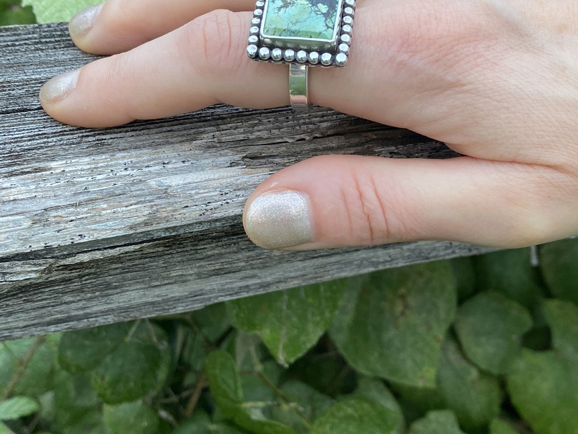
[request] i need the depth for the green leaf at (572,387)
[reply] 22.2 cm, roughly.
[request] Camera distance of pixel (126,222)?
[reply] 13.6 cm.
[request] Estimate the camera's range to the silver bezel setting.
[reply] It's about 15.4 cm away.
[request] Report the depth value at the silver ring at (302,31).
[reply] Maybe 15.4 cm.
[request] Could you check which is nearer to the camera, pixel (516,62) or pixel (107,344)?
[reply] Pixel (516,62), I think.
[request] How distant is the silver ring at (302,31) from the green leaf at (572,387)?
[reply] Estimated: 13.9 cm.
[request] what is distance of the square turquoise stone to the camera
[reply] Roughly 15.7 cm from the viewpoint.
[request] Check: pixel (354,125) nearer than 30 cm to camera? Write 1 for yes and 0 for no.
[reply] 1
